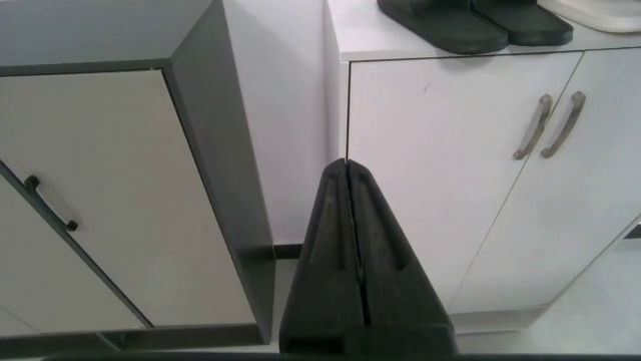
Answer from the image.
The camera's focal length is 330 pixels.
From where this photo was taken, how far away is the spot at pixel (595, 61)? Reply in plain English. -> 12.8 inches from the camera.
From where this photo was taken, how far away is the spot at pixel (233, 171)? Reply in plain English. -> 21.0 inches from the camera.
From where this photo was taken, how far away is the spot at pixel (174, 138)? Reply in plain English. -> 14.3 inches from the camera.
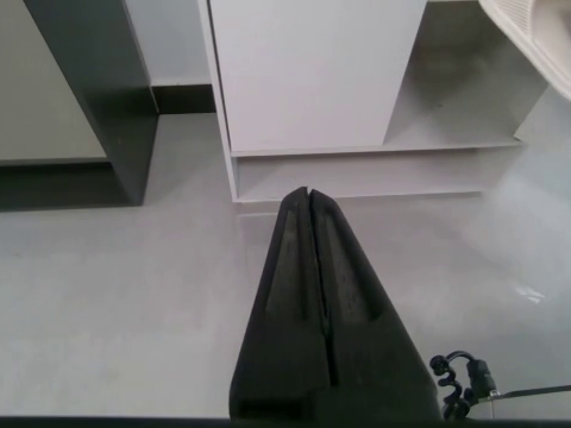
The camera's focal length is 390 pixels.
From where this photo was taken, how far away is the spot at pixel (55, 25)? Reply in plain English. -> 16.6 inches from the camera.
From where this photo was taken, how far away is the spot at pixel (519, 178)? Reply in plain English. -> 28.9 inches from the camera.
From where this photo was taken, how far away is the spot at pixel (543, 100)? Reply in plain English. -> 20.9 inches from the camera.
